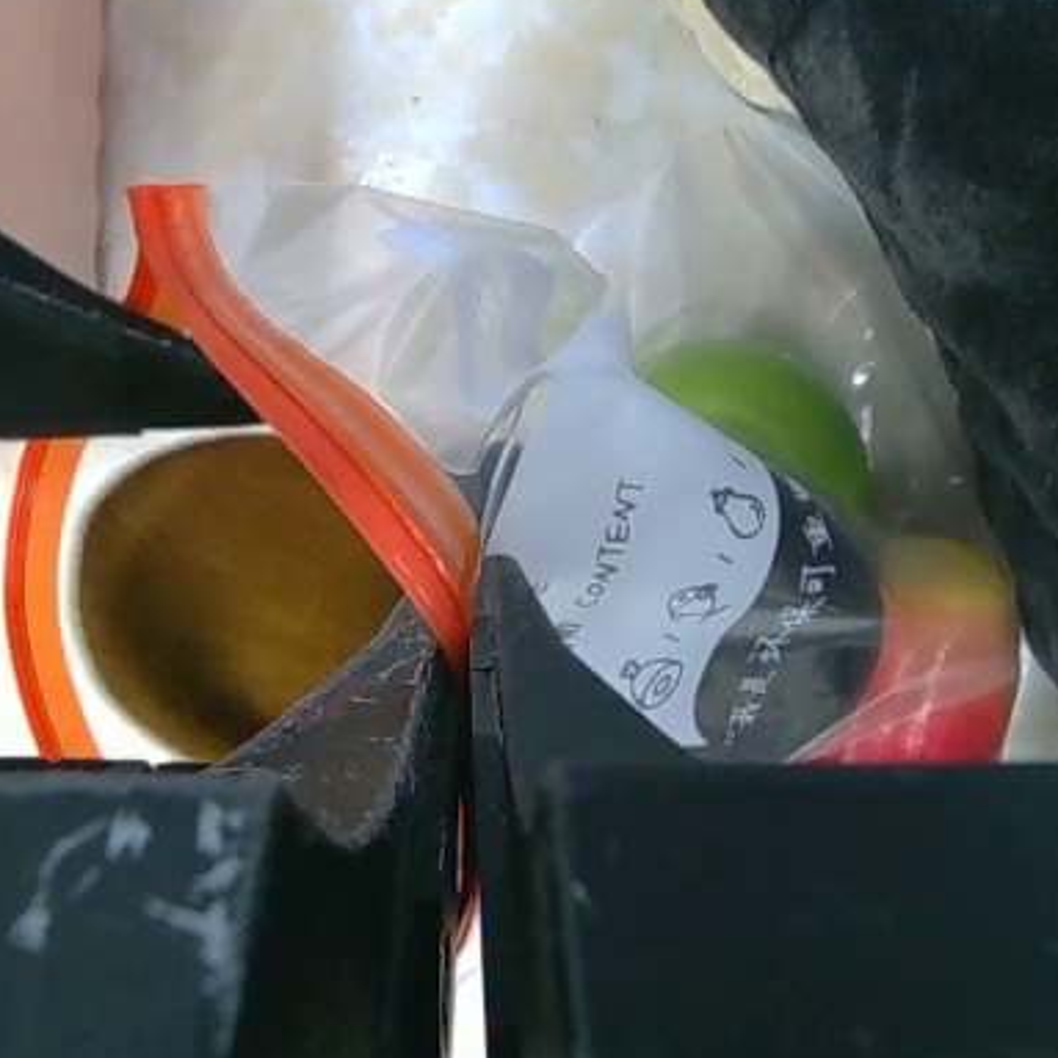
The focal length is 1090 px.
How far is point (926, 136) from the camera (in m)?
0.198
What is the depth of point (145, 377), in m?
0.176
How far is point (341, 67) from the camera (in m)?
0.367
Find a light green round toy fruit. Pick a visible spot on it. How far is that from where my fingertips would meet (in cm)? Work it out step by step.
Where the fingertips would meet: at (475, 562), depth ≈ 14.9 cm
Light green round toy fruit: at (744, 390), depth ≈ 30.3 cm
Forward = object depth − fingertip depth = 30.3 − 14.9 = 15.4 cm
Right of the fingertips ≈ 7.1 cm
Down from the fingertips ≈ -2.7 cm
Distance = √(forward² + right² + down²) = √(15.4² + 7.1² + (-2.7)²) = 17.2 cm
